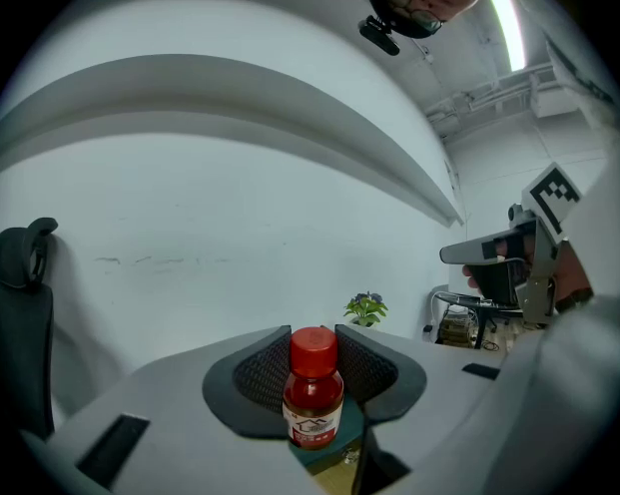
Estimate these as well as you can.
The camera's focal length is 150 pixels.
Q1. How much distance separates the camera from point 244,304?
A1. 34.6 centimeters.

Q2. Depth estimate for point 348,266, please.
A2. 52.9 centimeters.

Q3. I'd like the distance from the camera to point 323,156.
A3. 52.4 centimeters.

Q4. depth from camera for point 271,190
A4. 41.0 centimeters.

